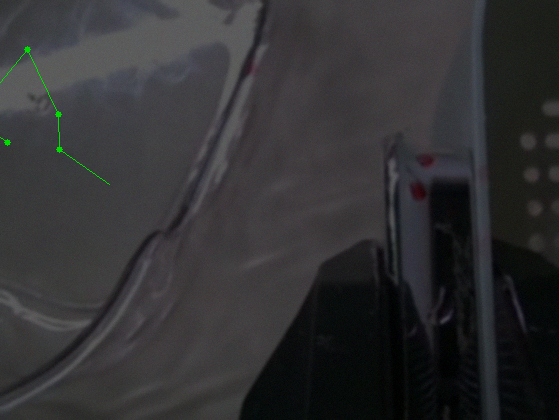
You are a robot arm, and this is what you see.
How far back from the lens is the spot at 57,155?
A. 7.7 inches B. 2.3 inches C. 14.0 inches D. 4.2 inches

A

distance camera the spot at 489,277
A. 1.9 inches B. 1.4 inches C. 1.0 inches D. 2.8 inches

D

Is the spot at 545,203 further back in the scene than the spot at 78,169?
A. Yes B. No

B

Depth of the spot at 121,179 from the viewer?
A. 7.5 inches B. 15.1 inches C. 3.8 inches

A

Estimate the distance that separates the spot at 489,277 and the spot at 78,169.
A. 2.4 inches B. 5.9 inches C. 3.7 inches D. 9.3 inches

B

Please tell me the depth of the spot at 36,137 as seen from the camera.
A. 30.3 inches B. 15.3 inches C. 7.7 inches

C

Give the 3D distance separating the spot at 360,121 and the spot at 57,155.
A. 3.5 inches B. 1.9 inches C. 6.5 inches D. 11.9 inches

A

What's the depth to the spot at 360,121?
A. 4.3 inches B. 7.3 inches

B

